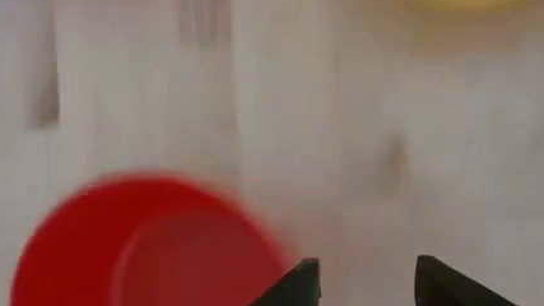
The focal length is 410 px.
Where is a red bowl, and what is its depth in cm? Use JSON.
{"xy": [148, 262], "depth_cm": 19.9}
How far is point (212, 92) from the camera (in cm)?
19.3
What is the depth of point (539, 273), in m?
0.170
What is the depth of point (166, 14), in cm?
19.6
